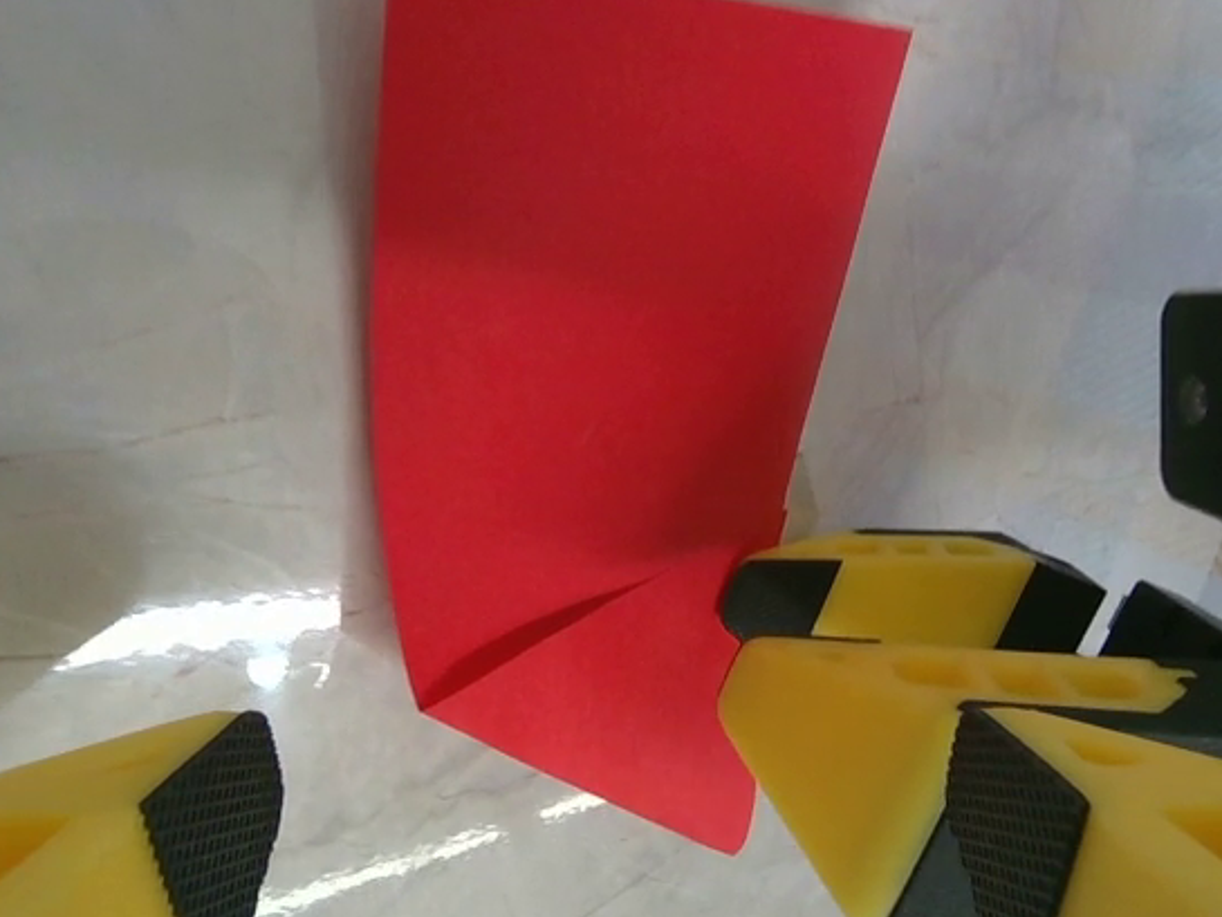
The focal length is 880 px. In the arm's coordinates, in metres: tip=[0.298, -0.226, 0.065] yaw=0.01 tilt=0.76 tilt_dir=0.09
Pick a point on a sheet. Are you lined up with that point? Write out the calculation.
Sheet: pixel (595, 285)
Spot straight below the gripper: (380, 581)
Gap right in the image ≈ 0.037 m
Gap up in the image ≈ 0.037 m
Image right, in the arm's axes = (cos(yaw), sin(yaw)) = (cos(0.01), sin(0.01)) = (1.000, 0.010)
Image up, in the arm's axes = (-sin(yaw), cos(yaw)) = (-0.010, 1.000)
Move = gap right · image right + gap up · image up = 0.037 · (1.000, 0.010) + 0.037 · (-0.010, 1.000) = (0.037, 0.037) m
Goal = tip + move = (0.298, -0.226) + (0.037, 0.037) = (0.335, -0.189) m
Distance to move = √(0.037² + 0.037²) = 0.052 m
Lined up (within 0.02 m)? 0.052 ≥ 0.02, so no
